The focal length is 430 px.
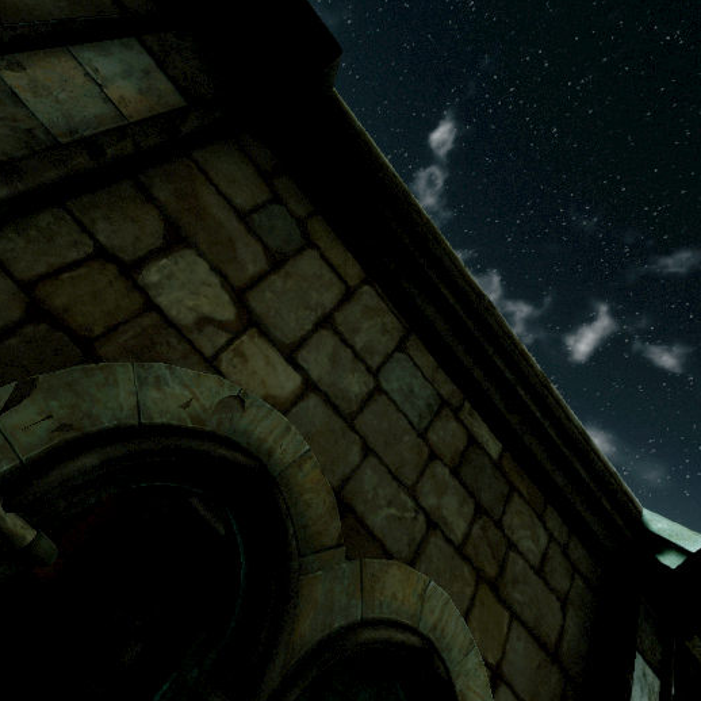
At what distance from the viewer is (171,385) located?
5.06ft

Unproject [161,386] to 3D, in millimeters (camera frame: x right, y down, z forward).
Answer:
(-671, 127, 1523)

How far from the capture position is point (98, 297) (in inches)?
58.7

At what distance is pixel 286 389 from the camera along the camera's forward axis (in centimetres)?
183

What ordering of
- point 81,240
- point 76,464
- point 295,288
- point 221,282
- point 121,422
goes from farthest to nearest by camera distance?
1. point 295,288
2. point 221,282
3. point 81,240
4. point 121,422
5. point 76,464

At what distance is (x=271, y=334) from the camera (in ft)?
6.13

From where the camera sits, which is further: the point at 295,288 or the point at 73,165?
the point at 295,288

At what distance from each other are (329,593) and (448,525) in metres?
0.75

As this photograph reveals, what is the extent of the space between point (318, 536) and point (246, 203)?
58.8 inches

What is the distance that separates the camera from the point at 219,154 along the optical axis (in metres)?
2.01

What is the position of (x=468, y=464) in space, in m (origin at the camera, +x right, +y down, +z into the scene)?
(0.64, 0.62, 2.35)

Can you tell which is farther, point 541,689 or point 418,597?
point 541,689

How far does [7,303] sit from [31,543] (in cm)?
72

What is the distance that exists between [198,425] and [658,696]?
296cm

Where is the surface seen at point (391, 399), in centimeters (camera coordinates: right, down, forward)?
(21, 25, 218)

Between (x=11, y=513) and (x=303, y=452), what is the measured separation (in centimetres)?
96

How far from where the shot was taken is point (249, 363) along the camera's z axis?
1765 millimetres

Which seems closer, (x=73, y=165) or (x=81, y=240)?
(x=73, y=165)

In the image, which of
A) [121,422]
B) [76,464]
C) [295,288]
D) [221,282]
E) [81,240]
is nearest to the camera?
[76,464]

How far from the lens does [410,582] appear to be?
1881 mm

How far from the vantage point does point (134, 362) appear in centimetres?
150

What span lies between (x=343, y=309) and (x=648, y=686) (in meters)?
2.70

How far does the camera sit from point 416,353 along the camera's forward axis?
2.38m
